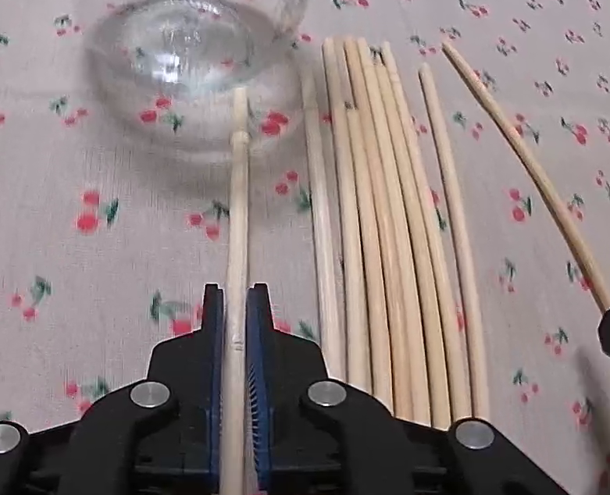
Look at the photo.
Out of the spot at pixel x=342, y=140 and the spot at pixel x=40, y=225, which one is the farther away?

That would be the spot at pixel x=342, y=140.

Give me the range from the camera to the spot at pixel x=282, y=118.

The depth is 0.170 m.

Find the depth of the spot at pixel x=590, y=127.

The camera is 0.218 m from the spot at pixel x=590, y=127.

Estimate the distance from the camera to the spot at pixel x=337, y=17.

About 0.201 m.

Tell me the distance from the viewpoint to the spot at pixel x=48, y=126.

It's about 0.142 m away.

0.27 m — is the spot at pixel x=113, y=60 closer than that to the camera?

Yes.

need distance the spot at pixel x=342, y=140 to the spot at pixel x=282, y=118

About 0.023 m.

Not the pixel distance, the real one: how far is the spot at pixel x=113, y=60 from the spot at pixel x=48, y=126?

It's about 0.033 m.

